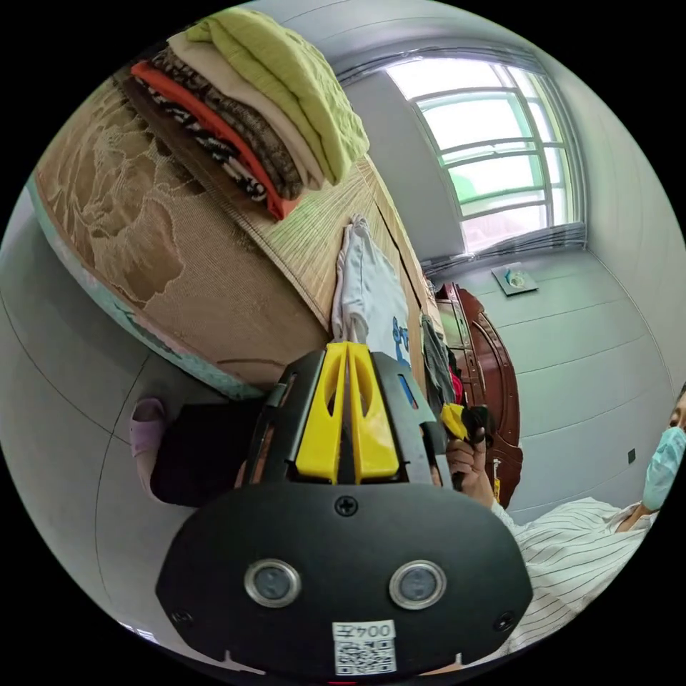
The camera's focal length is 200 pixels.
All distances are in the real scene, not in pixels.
- the point at (395, 248) to the point at (522, 372) dist: 2.112 m
- distance from the point at (302, 235) to the point at (198, 306): 0.188 m
- estimated depth of the point at (395, 248): 1.076 m
- the point at (522, 372) depth from viewpoint: 1.812 m
- depth to the point at (298, 279): 0.257 m
